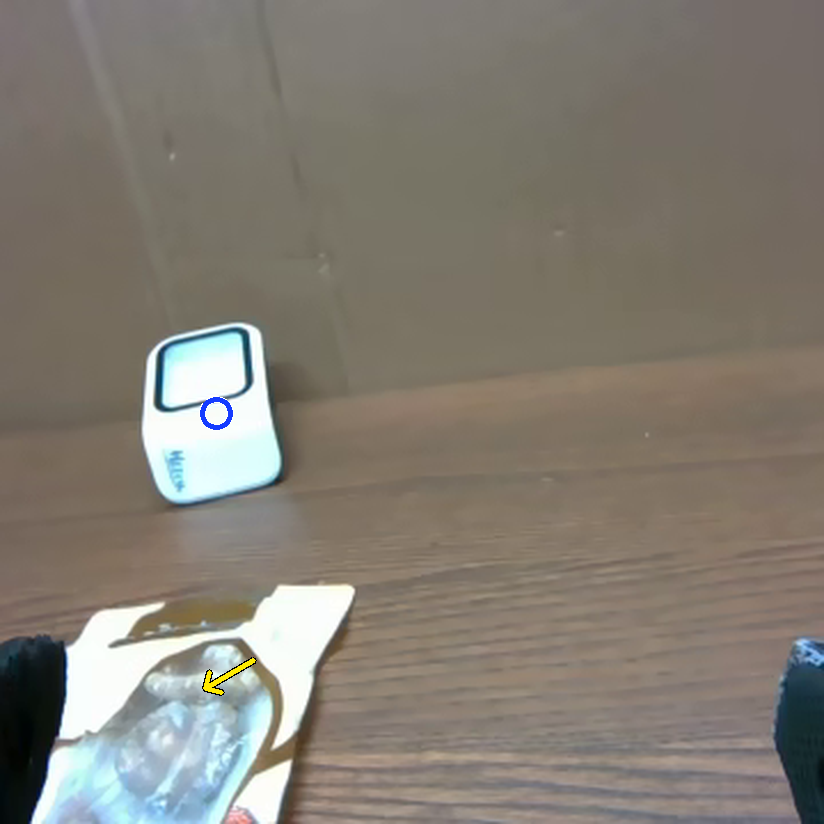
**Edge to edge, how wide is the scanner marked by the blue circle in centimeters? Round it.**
9 centimeters, roughly.

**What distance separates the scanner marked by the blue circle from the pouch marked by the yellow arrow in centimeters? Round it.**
Close to 23 centimeters.

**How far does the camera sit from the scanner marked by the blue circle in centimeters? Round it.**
Depth: 52 centimeters.

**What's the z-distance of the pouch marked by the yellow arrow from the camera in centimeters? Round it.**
The camera is 33 centimeters from the pouch marked by the yellow arrow.

